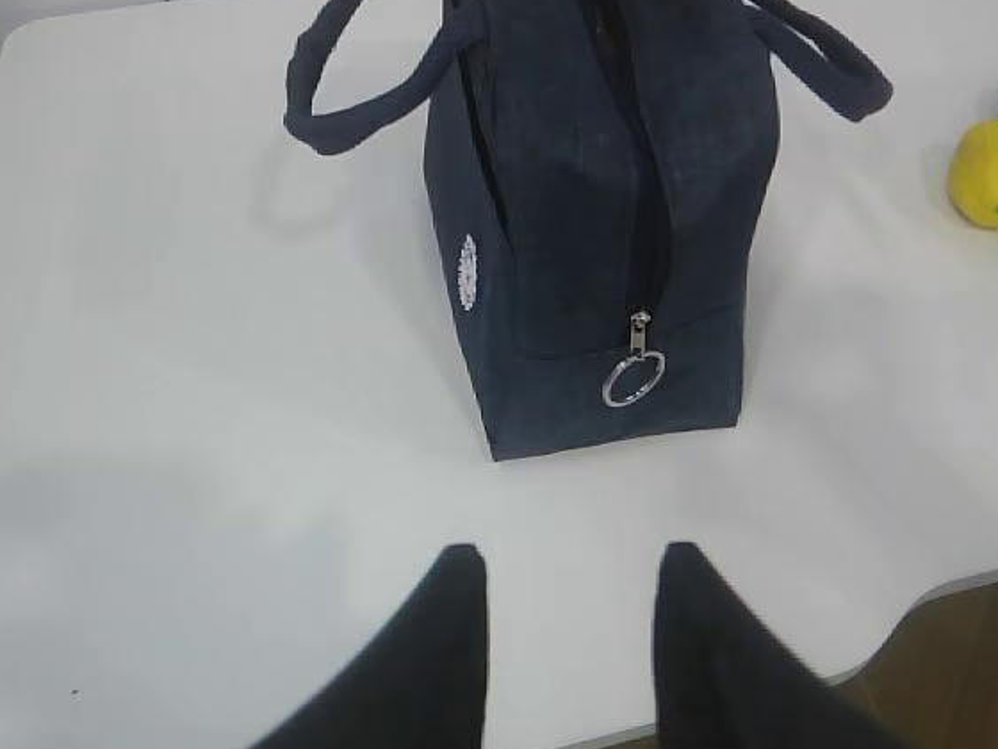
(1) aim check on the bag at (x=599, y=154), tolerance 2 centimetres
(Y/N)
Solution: N.
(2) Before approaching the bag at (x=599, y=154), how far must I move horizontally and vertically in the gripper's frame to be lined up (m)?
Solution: You'd move 0.011 metres right and 0.039 metres up.
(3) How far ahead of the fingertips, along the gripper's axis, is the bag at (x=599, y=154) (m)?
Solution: The bag at (x=599, y=154) is 0.204 metres ahead.
